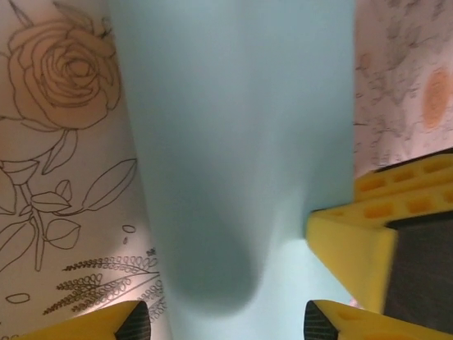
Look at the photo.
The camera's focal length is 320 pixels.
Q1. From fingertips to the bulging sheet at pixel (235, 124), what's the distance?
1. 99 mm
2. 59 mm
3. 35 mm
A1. 2.

